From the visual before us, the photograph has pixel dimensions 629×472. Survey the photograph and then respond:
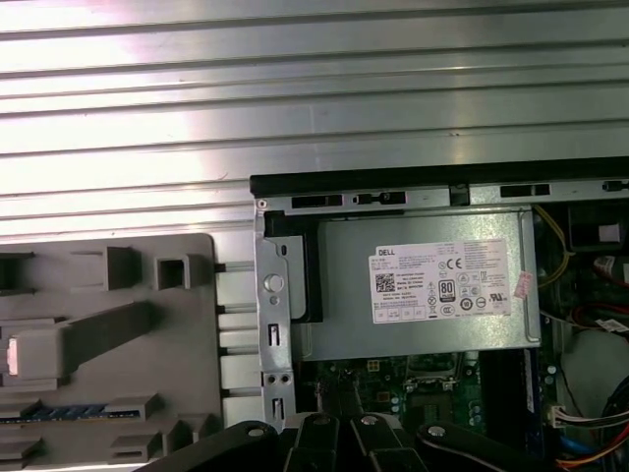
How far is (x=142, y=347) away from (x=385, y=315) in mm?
259

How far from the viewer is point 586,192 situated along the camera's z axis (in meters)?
0.207

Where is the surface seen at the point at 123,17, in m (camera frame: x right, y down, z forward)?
(-0.190, -0.222, 0.381)

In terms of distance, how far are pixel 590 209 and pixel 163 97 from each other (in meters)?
0.366

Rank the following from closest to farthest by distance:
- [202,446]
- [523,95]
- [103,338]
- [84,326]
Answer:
[202,446] → [84,326] → [103,338] → [523,95]

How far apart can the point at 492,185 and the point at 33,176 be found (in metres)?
0.409

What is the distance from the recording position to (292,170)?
377 mm

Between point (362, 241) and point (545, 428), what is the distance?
0.874 ft

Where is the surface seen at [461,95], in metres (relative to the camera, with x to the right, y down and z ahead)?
(0.144, -0.143, 0.380)

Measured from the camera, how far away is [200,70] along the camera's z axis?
0.380 metres

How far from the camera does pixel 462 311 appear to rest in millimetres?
215

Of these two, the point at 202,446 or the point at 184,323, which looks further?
the point at 184,323

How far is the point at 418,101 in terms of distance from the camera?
1.246 ft

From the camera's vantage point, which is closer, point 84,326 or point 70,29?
point 84,326

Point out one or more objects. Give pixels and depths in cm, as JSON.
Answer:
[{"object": "cpu", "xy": [27, 353], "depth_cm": 22.5}]

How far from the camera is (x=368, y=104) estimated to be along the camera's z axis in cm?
37.9

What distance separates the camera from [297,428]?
0.107 m

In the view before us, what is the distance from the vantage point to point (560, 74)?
0.381 metres
